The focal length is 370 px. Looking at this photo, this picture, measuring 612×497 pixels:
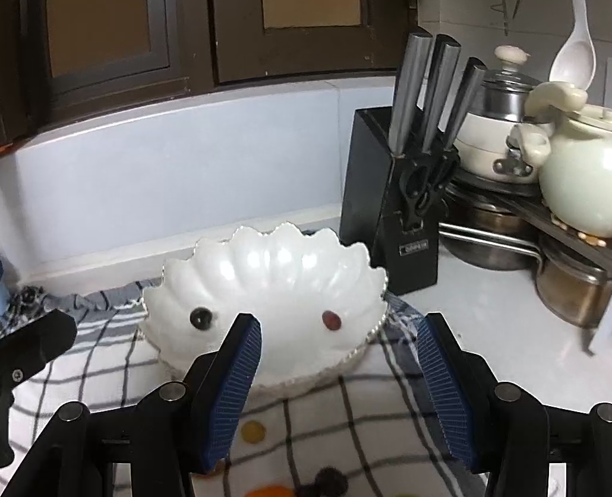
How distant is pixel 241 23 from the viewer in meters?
0.474

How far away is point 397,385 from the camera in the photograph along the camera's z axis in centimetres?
35.2

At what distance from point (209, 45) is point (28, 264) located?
0.462 m

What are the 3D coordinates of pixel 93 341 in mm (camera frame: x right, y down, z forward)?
(-291, 130, 429)

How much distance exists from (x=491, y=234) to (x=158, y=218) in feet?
1.584

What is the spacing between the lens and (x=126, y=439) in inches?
2.69

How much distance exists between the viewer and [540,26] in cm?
36.3

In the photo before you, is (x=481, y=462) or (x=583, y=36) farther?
(x=583, y=36)

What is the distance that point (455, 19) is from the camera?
485 mm

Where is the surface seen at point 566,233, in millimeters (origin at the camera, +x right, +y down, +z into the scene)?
(290, -13, 335)

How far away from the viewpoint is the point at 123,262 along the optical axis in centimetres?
52.1

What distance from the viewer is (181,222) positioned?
0.540m

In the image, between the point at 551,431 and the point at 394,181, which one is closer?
the point at 551,431

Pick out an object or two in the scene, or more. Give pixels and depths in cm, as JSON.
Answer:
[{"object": "checked cloth", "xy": [334, 414], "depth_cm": 33.1}, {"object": "scalloped bowl", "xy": [269, 289], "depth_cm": 50.0}, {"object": "dark grape", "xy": [201, 319], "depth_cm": 42.8}, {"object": "red grape", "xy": [331, 320], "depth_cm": 41.7}]

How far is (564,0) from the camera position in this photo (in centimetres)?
30.1

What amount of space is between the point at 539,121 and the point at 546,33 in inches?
5.55

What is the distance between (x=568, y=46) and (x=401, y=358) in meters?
0.445

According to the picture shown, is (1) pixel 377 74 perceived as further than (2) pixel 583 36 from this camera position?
Yes
